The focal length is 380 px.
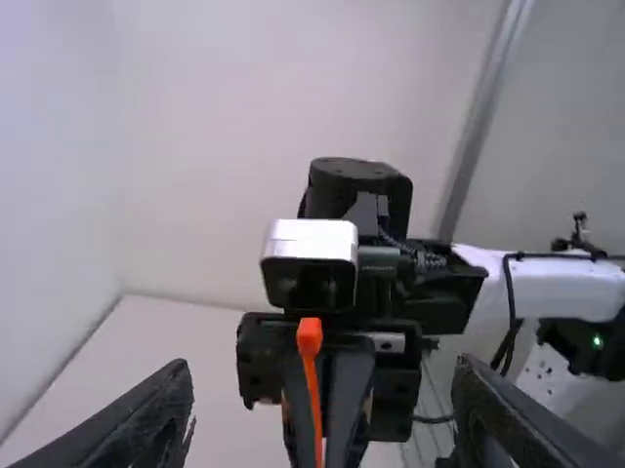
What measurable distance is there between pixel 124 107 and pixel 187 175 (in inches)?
7.62

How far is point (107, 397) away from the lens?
28.02 inches

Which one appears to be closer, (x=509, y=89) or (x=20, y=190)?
(x=20, y=190)

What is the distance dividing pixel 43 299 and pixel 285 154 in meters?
0.558

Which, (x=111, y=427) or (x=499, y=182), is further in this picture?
(x=499, y=182)

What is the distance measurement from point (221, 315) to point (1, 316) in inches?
19.12

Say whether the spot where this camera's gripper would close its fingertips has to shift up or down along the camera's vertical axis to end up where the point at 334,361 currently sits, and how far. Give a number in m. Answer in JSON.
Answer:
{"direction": "down", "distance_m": 0.025}

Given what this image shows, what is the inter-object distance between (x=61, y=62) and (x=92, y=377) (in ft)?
1.915

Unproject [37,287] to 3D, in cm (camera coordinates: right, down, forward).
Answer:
(-49.7, 8.7, 66.2)

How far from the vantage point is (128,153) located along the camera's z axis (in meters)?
0.871

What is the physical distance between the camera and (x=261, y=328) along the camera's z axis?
8.03 inches

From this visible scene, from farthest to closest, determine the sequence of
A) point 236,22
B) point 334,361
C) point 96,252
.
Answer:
point 96,252, point 236,22, point 334,361

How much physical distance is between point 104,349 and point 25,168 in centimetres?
42.0

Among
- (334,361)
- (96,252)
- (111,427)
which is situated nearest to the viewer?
(111,427)

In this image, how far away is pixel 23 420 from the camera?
643mm

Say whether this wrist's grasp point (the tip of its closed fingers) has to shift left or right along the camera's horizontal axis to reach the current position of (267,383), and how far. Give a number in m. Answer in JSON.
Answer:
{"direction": "left", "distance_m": 0.031}

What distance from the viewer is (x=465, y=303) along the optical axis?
0.971ft

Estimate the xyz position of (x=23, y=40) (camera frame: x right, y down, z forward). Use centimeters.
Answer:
(-43.3, -28.8, 55.2)

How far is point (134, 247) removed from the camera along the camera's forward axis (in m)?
0.968

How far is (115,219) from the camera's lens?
92.7 cm

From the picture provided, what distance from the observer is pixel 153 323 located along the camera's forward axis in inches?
36.51

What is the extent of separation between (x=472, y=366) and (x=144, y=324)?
0.970 meters

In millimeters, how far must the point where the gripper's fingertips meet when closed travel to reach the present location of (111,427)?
48

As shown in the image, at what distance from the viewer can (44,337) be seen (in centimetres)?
70.2

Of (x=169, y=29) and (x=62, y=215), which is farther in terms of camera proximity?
(x=169, y=29)

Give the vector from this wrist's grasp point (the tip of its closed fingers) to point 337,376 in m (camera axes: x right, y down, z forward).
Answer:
(0.007, 0.031, 0.083)

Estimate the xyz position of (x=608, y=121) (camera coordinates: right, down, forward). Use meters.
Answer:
(0.650, -0.263, 0.851)
